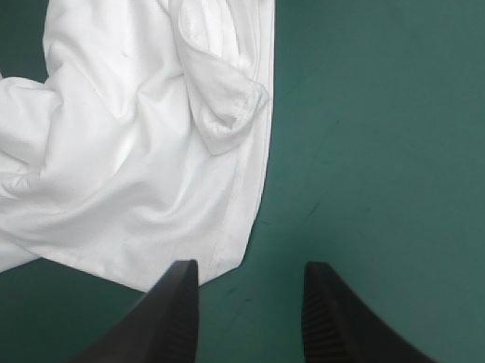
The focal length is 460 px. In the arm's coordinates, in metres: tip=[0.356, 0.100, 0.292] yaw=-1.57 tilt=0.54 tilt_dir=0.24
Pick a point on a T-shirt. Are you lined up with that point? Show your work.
T-shirt: pixel (125, 148)
Going straight down, the gripper lands at: (284, 265)
Offset right in the image ≈ -0.120 m
Offset up in the image ≈ 0.085 m
Image right, in the arm's axes = (cos(yaw), sin(yaw)) = (cos(-1.57), sin(-1.57)) = (0.001, -1.000)
Image up, in the arm's axes = (-sin(yaw), cos(yaw)) = (1.000, 0.001)
Move = offset right × image right + offset up × image up = -0.120 × (0.001, -1.000) + 0.085 × (1.000, 0.001) = (0.085, 0.120) m
Target = tip + move = (0.356, 0.100) + (0.085, 0.120) = (0.441, 0.220) m
Distance to move = √(0.085² + 0.120²) = 0.147 m
Lined up (within 0.02 m)? 0.147 ≥ 0.02, so no
